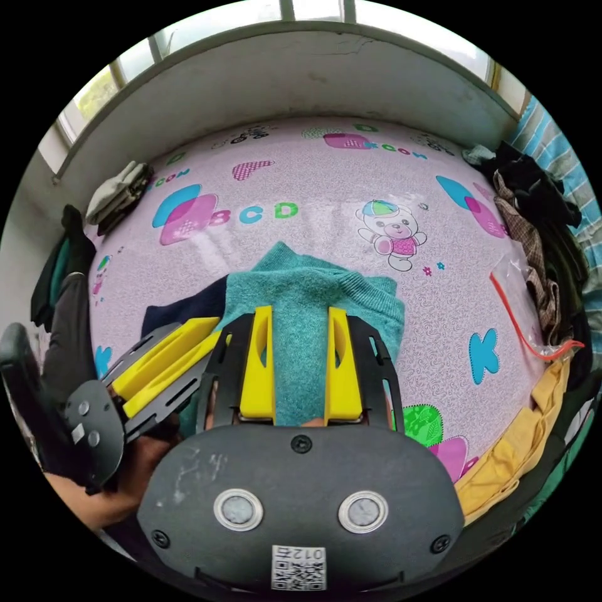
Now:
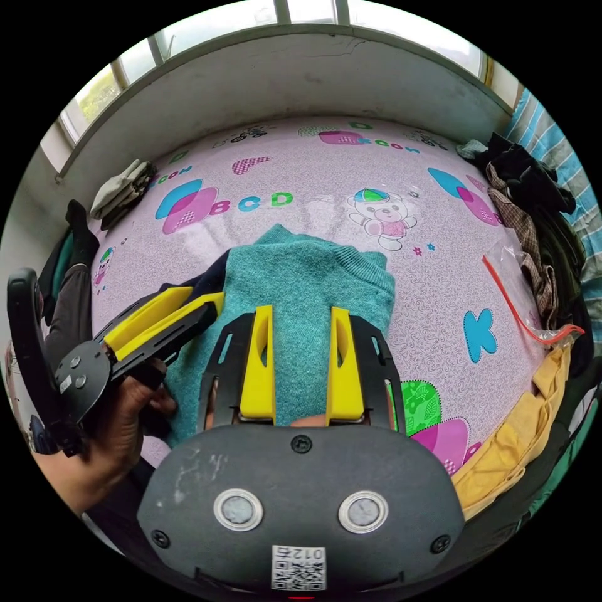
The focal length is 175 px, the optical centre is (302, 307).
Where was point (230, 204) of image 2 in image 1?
[231, 214]
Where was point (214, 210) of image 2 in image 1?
[213, 220]
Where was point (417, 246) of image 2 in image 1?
[427, 265]
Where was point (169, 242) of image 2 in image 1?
[167, 255]
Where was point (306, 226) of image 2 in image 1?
[313, 243]
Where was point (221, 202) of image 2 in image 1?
[220, 211]
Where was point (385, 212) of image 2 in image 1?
[395, 228]
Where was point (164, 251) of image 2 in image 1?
[162, 265]
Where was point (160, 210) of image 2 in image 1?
[157, 217]
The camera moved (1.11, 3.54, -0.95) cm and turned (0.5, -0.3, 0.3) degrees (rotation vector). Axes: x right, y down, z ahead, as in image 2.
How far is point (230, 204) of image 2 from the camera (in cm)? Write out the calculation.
Same point in image 1: (231, 214)
Lens distortion: too large to triangulate
Estimated depth ≈ 30.6 cm
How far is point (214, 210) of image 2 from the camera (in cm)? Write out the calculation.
Same point in image 1: (213, 220)
Lens distortion: too large to triangulate
Estimated depth ≈ 30.5 cm
